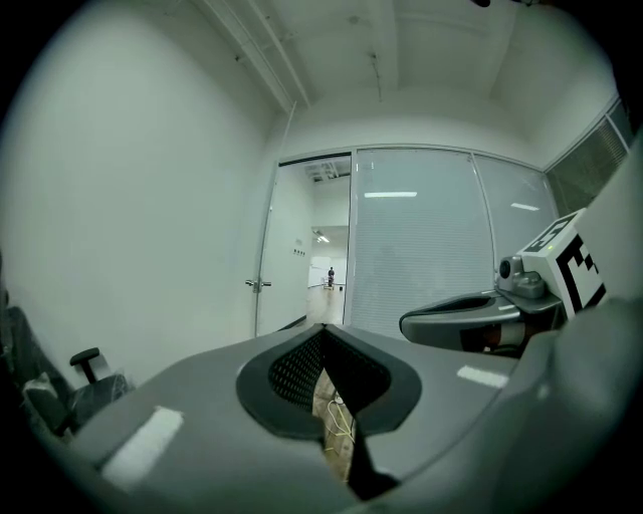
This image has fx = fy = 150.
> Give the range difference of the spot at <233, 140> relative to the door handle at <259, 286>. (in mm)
503
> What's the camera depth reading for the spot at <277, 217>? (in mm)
2050
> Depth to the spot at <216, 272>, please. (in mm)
1203
